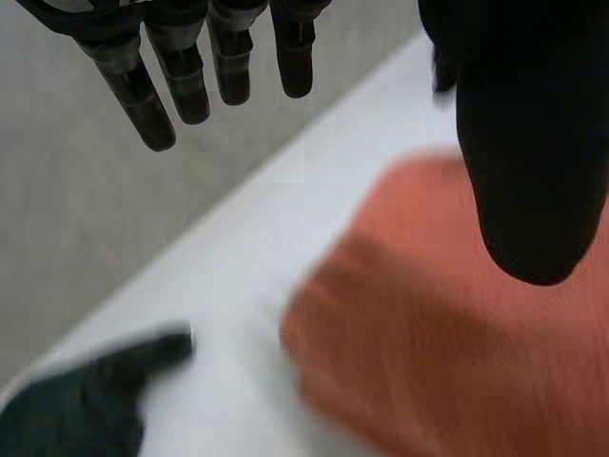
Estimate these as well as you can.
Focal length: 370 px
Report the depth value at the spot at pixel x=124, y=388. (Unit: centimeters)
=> 28.2 cm.
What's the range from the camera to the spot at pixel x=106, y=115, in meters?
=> 0.572 m.
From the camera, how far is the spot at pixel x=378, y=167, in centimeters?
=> 41.5 cm.
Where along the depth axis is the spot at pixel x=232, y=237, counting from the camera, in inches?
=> 19.5 in.
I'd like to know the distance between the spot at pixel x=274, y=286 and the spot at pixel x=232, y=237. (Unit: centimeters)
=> 17.0 cm.
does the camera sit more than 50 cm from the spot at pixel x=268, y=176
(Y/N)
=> Y.
